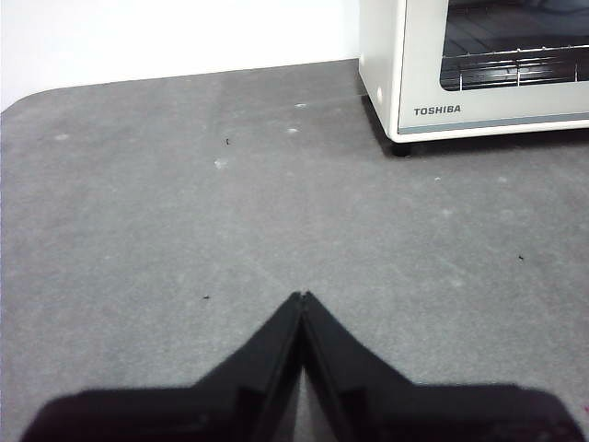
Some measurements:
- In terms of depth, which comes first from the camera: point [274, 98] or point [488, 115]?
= point [488, 115]
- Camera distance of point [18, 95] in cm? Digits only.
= 67.7
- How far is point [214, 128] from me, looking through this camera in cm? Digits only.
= 50.2
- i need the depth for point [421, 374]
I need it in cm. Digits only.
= 22.2
